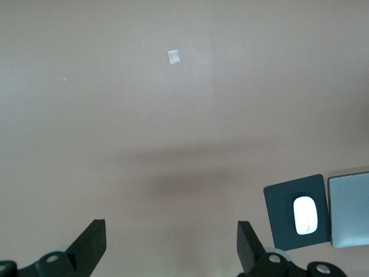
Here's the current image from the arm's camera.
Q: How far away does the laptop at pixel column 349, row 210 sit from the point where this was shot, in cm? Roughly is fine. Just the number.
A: 60
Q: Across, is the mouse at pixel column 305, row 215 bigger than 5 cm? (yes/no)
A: yes
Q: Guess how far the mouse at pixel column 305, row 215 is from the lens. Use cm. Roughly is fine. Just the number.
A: 60
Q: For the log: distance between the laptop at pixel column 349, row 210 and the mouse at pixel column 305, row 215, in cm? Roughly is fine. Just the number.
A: 12
